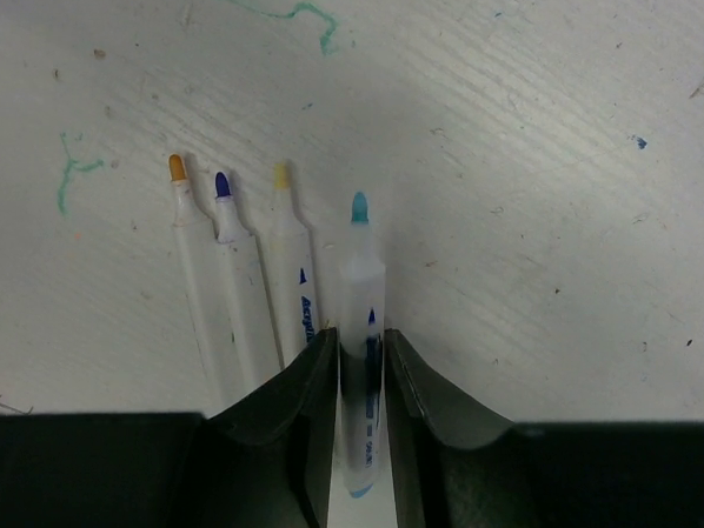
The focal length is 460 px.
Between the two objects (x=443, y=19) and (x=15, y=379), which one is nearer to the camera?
(x=443, y=19)

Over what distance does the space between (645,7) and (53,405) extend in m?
0.23

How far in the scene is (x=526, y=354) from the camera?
150mm

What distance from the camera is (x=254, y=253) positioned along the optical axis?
14.8 cm

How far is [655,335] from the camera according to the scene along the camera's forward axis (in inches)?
5.65

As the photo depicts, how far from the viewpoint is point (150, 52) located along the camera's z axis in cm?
13.6

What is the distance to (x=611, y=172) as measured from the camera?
0.13 m

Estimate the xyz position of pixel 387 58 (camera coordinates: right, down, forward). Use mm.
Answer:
(10, -58, 129)

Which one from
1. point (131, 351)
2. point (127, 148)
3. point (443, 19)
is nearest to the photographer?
point (443, 19)

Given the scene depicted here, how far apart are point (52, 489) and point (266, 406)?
0.05m

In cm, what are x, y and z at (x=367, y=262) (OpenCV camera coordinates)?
(0.5, 0.0, 14.0)

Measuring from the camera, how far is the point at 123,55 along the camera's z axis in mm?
137

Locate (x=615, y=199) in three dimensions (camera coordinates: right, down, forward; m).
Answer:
(0.077, -0.019, 0.133)

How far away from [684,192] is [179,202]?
15.0cm

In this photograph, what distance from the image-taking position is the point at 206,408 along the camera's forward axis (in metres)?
0.17

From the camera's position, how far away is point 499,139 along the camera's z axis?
132mm

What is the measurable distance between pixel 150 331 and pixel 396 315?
0.283ft

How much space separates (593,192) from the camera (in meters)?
0.13

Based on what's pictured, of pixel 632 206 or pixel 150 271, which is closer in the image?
pixel 632 206

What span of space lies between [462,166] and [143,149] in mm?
98

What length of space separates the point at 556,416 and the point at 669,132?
0.315ft

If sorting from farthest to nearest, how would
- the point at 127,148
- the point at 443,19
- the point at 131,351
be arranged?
the point at 131,351
the point at 127,148
the point at 443,19
